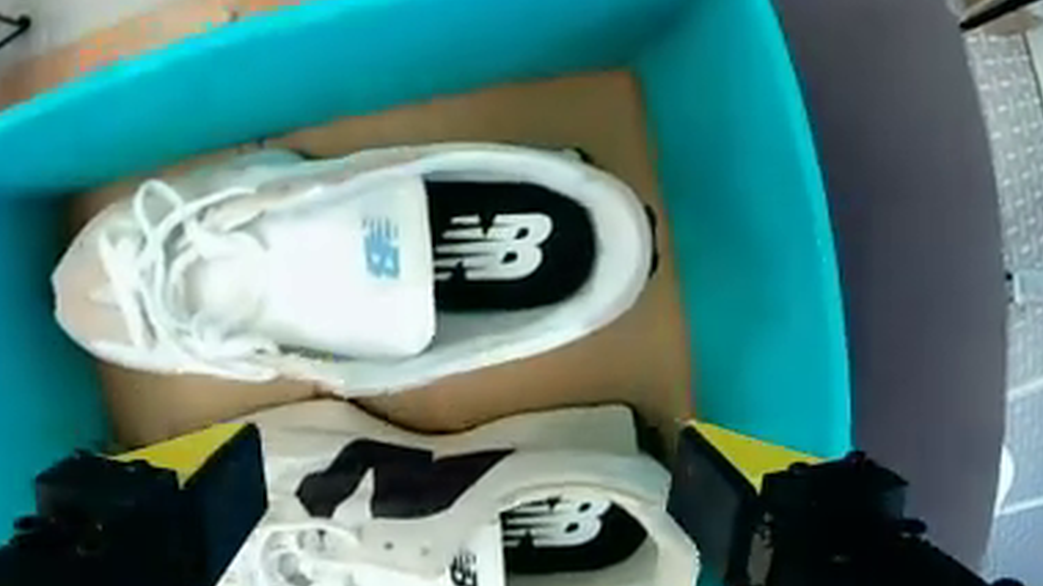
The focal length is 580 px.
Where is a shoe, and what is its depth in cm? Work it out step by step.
Location: (381, 270)
Edge pixels: (350, 158), (357, 394)
Span in pixels = √((357 - 350)² + (394 - 158)²) = 236 px
Actual span ≈ 8.8 cm
Distance from the camera = focal length · actual span / span in pixels = 580 · 8.8 / 236 = 21.6 cm
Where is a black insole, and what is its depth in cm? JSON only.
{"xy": [515, 246], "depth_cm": 25.7}
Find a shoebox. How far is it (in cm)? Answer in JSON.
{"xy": [637, 59], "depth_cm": 29.5}
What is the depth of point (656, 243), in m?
0.305
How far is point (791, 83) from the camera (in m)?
0.176
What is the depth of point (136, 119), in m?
0.211
